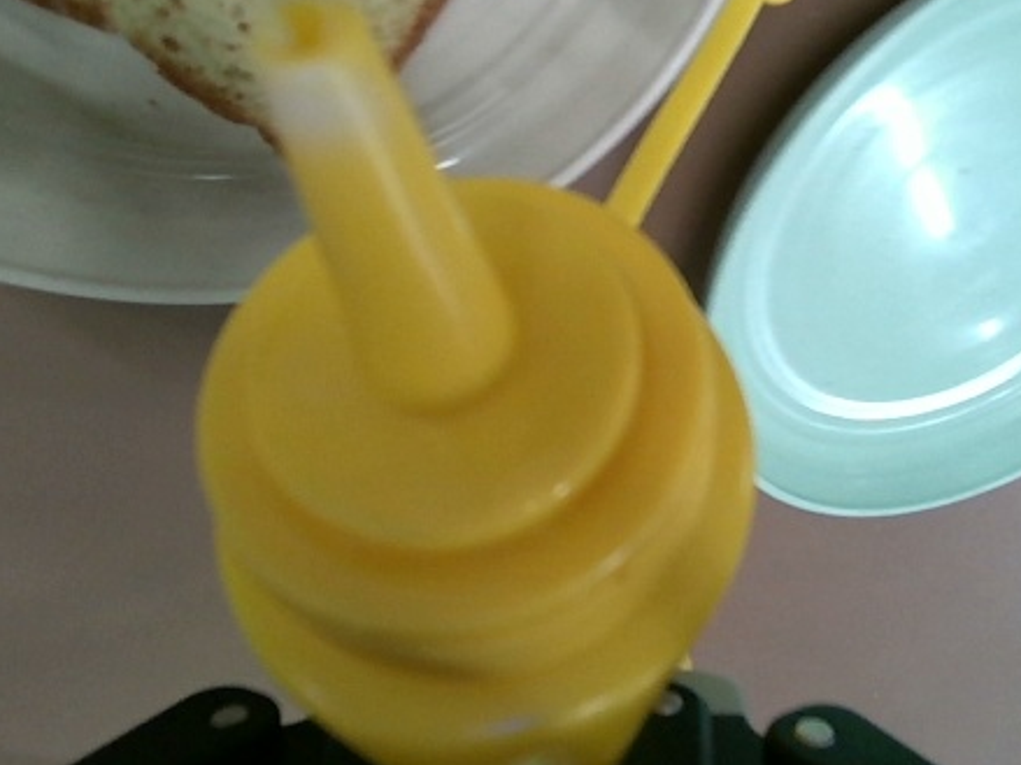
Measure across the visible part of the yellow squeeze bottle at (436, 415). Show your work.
Real size ≈ 6.5 cm
Edge pixels: (256, 650), (599, 205)
Size in pixels = sqrt((599 - 256)^2 + (650 - 205)^2) = 562 px
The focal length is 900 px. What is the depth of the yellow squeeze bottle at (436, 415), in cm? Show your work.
Distance = focal length * real size / size in pixels = 900 * 6.5 / 562 = 10.4 cm
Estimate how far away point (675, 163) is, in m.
0.227
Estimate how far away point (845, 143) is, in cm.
22.9
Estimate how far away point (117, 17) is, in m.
0.149
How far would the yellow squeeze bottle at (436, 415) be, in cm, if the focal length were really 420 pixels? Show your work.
Distance = focal length * real size / size in pixels = 420 * 6.5 / 562 = 4.9 cm
